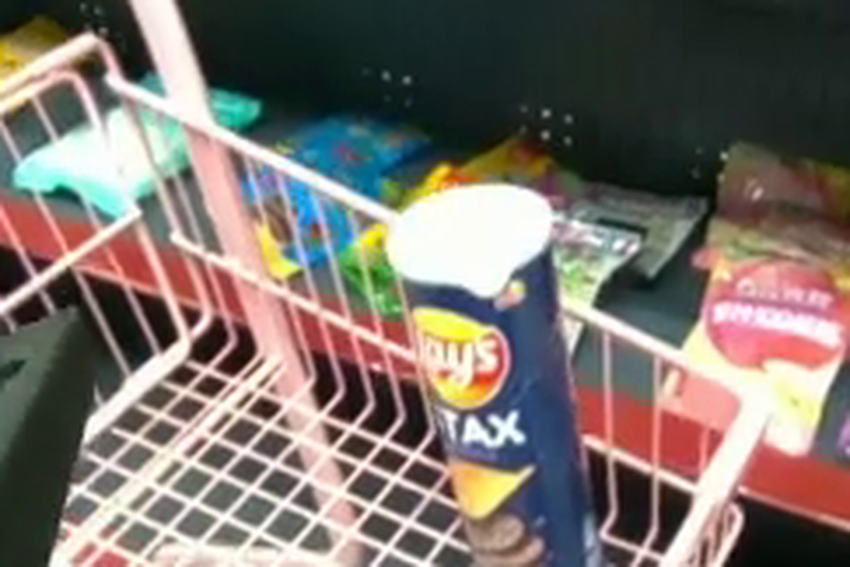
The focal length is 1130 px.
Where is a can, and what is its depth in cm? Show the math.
Pixel: (501, 446)
Opposite edges: (433, 412), (572, 392)
Apparent size = sqrt((572 - 433)^2 + (412 - 392)^2) = 140 px
True size ≈ 5.8 cm
Distance from the camera = focal length * true size / apparent size = 1130 * 5.8 / 140 = 46.8 cm
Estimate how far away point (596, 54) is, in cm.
96.3
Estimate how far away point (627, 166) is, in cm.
102.0
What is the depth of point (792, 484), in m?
0.765
